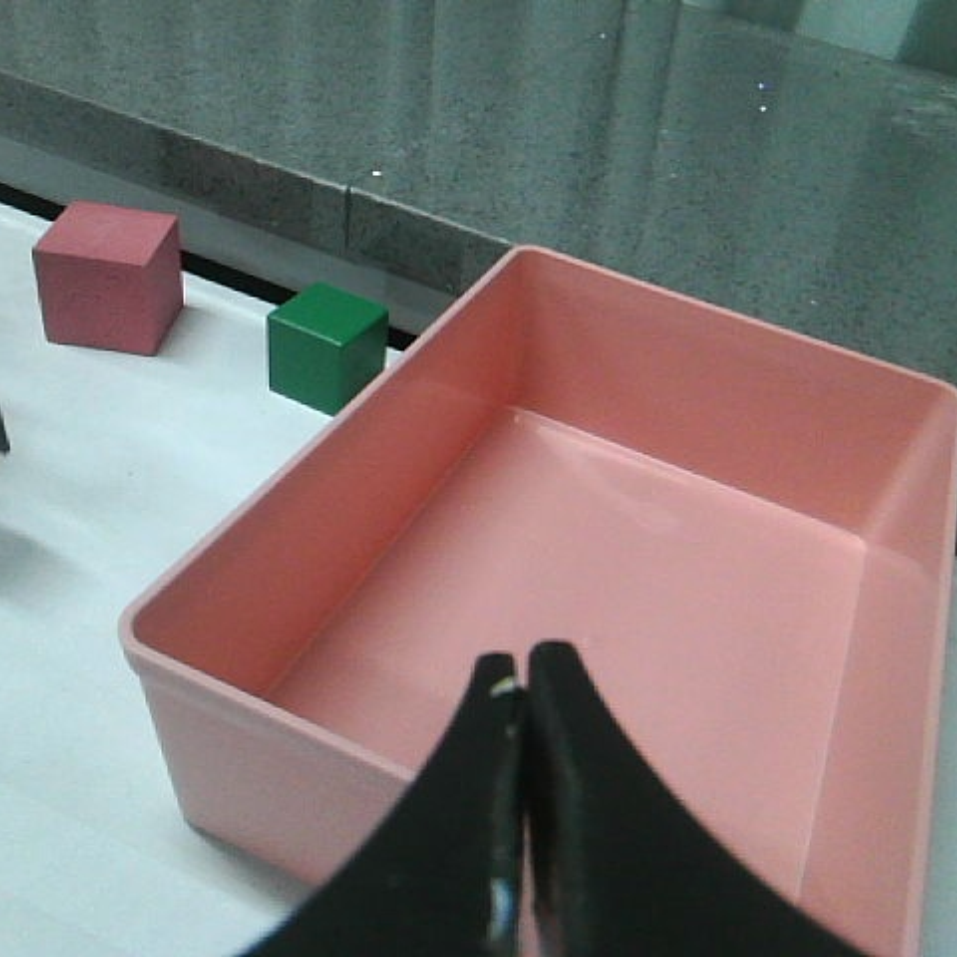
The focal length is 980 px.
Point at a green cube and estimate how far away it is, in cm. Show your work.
Position in the image: (327, 337)
Edge pixels: (302, 401), (344, 291)
Span in pixels = √((344 − 302)² + (401 − 291)²) = 118 px
Actual span ≈ 6.7 cm
Distance = focal length × actual span ÷ span in pixels = 980 × 6.7 ÷ 118 = 55.6 cm
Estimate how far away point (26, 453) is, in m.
0.49
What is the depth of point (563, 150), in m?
0.67
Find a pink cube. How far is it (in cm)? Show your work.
Position in the image: (110, 280)
Edge pixels: (34, 267), (182, 287)
Span in pixels = √((182 − 34)² + (287 − 267)²) = 149 px
Actual span ≈ 8.1 cm
Distance = focal length × actual span ÷ span in pixels = 980 × 8.1 ÷ 149 = 53.3 cm
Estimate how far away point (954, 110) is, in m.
0.91
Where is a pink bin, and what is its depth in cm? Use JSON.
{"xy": [637, 473], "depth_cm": 55.0}
